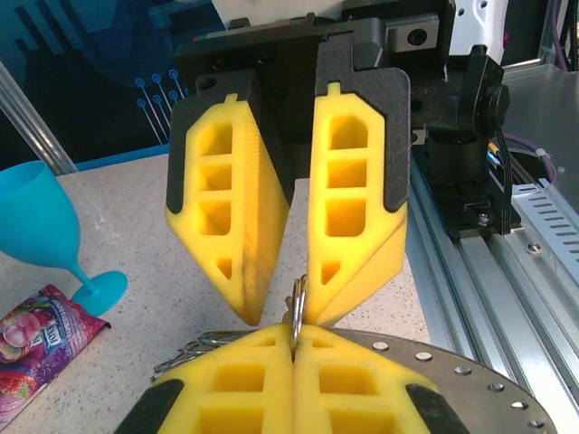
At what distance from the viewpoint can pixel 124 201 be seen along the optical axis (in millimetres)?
599

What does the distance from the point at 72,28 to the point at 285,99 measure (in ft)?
2.34

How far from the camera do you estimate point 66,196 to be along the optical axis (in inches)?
14.17

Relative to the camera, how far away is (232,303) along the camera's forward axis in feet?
0.31

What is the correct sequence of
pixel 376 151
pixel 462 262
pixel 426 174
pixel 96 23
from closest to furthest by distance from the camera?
1. pixel 376 151
2. pixel 462 262
3. pixel 426 174
4. pixel 96 23

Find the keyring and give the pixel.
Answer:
[298,312]

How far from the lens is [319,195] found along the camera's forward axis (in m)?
0.09

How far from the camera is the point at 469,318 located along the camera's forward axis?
29.2cm

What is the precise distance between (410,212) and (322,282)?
34.3cm

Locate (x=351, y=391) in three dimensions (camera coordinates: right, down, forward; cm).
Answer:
(1.3, 3.6, 7.3)

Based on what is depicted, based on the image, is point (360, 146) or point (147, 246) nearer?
point (360, 146)

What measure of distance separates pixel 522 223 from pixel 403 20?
318 mm

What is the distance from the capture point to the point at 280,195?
13.6cm

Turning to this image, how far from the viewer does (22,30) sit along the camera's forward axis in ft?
2.12

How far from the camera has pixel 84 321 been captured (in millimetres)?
368

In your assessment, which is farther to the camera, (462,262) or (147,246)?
(147,246)

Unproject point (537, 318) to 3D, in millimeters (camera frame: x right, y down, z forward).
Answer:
(197, 81, 276)

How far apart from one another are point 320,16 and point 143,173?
613 mm

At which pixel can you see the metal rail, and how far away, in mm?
(479,290), 309 mm
